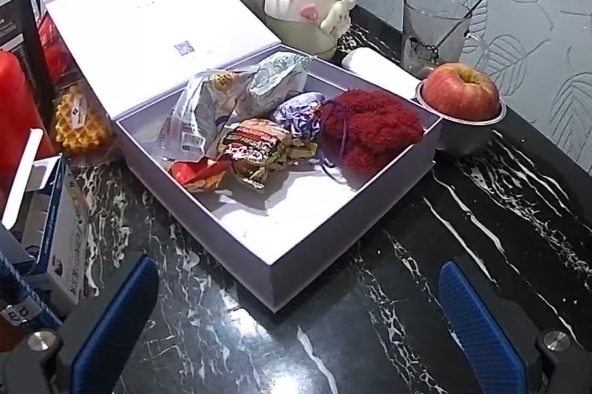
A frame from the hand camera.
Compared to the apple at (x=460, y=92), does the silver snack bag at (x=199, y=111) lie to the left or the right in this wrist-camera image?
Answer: Left
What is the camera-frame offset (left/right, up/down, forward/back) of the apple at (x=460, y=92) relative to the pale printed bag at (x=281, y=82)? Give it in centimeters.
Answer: 17.1 cm right, then 1.4 cm down, then 4.9 cm back
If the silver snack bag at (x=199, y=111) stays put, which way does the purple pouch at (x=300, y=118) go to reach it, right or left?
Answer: Left
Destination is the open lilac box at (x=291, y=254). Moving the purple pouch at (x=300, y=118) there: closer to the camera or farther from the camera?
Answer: Closer
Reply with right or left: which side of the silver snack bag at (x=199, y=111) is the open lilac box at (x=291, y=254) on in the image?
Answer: Right
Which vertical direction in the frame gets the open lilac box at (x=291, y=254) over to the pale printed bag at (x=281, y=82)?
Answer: Up
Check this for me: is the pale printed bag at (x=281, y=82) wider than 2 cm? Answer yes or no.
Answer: Yes
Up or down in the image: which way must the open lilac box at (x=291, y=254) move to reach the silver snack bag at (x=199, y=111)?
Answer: Up
